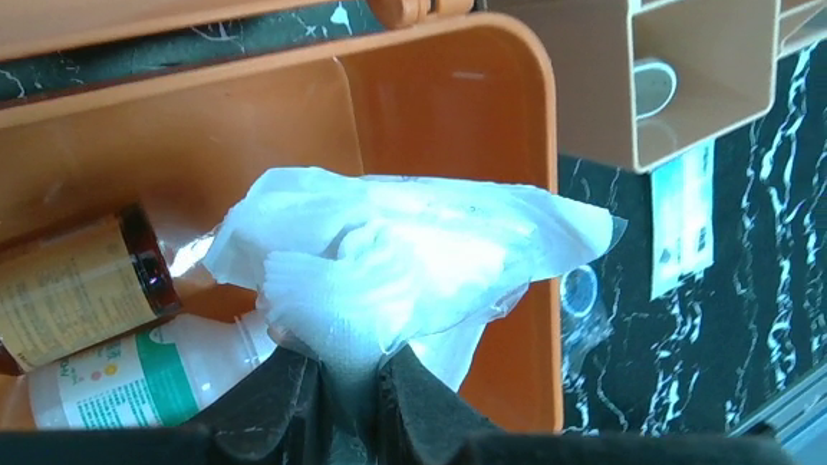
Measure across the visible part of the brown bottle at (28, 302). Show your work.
Physical span ~ 4.2 cm
Endpoints: (11, 250), (49, 362)
Apparent span = sqrt((49 - 11)**2 + (362 - 250)**2) = 118 px
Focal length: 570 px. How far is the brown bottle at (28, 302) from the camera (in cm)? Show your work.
Distance = focal length * physical span / apparent span = 570 * 4.2 / 118 = 20.3 cm
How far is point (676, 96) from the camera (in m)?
0.278
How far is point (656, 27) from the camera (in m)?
0.280
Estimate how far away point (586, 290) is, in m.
0.342
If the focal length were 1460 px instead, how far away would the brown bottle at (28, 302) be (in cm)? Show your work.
Distance = focal length * physical span / apparent span = 1460 * 4.2 / 118 = 52.0 cm
